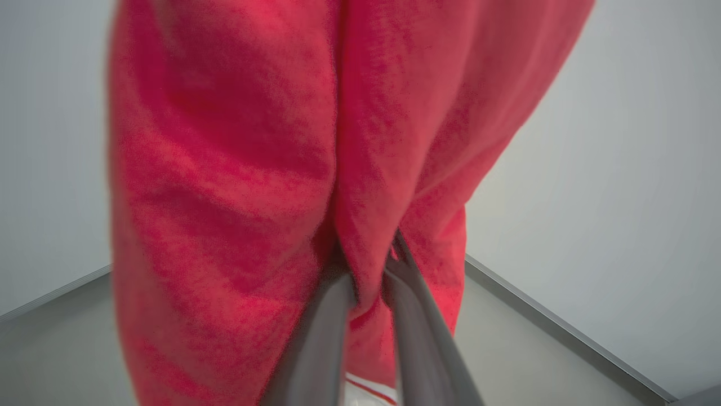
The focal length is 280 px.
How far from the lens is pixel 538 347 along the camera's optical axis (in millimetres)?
586

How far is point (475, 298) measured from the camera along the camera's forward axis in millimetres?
648

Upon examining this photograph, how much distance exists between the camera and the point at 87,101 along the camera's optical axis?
1.111 feet

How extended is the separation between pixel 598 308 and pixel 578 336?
0.288 feet

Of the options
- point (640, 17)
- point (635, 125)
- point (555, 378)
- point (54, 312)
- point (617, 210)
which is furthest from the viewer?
point (555, 378)

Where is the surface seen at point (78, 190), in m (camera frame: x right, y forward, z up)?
(-0.405, 0.379, 0.018)

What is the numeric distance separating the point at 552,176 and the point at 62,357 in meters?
0.865

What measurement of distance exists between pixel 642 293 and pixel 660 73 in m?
0.343

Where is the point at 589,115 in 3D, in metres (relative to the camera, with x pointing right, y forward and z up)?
(0.336, 0.392, 0.128)

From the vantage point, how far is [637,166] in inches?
14.94

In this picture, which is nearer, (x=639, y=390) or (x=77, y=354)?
(x=77, y=354)

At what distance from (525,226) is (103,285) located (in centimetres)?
83.3

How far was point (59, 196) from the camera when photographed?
14.43 inches

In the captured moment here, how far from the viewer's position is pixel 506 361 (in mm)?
552

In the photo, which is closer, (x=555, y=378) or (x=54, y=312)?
(x=54, y=312)

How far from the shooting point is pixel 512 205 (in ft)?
1.710

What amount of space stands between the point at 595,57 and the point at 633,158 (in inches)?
6.06

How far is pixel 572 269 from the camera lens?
496mm

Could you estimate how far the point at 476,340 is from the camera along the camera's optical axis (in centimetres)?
57.7

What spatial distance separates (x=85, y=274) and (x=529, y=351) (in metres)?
0.862

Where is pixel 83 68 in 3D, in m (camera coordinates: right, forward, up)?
(-0.345, 0.323, 0.168)

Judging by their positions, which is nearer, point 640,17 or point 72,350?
point 640,17

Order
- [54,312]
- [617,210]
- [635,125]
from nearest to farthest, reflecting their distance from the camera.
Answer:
[635,125]
[617,210]
[54,312]
